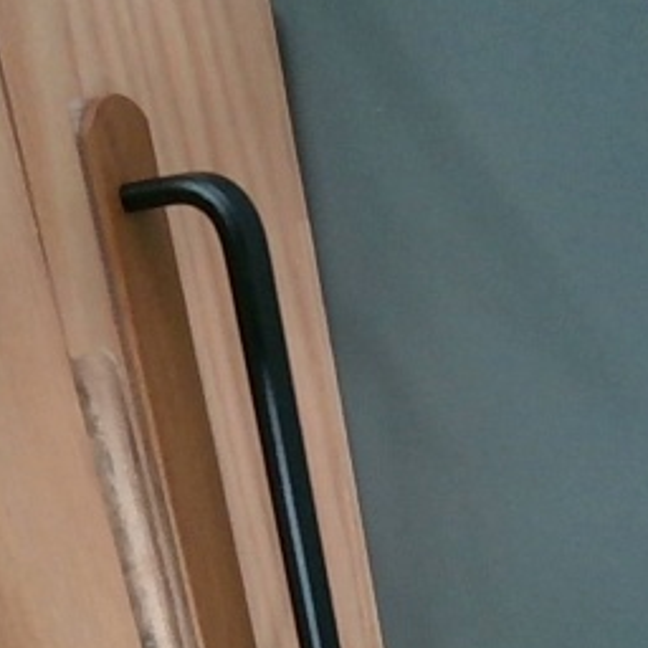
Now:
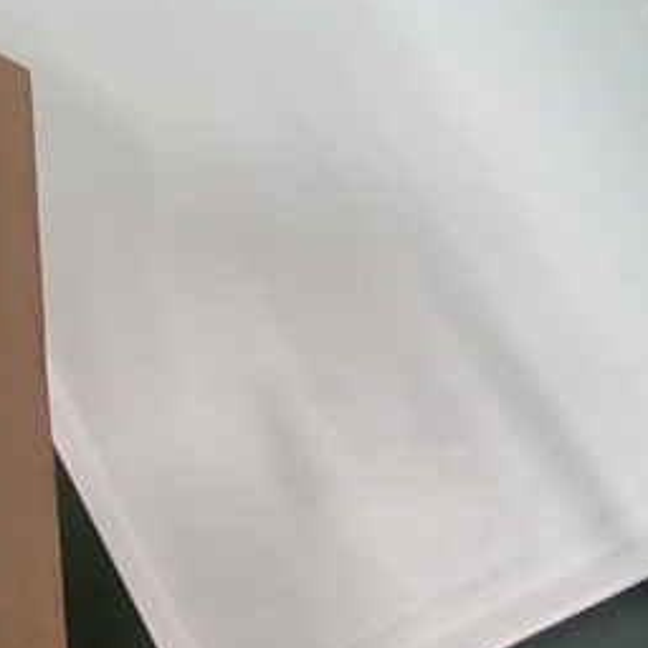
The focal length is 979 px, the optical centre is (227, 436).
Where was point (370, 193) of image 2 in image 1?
out of view
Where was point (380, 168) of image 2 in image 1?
out of view
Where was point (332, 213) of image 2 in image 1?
out of view
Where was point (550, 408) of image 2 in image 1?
out of view
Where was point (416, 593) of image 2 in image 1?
out of view
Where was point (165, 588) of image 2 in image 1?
out of view
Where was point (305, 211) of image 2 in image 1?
out of view
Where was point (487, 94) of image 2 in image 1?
out of view
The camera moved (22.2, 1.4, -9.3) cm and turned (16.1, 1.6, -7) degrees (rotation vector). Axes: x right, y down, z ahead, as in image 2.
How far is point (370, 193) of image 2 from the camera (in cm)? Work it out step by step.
In image 1: out of view, so can't triangulate
Depth ~ 34.2 cm
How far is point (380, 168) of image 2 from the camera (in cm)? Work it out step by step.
In image 1: out of view, so can't triangulate
Depth ~ 34.1 cm
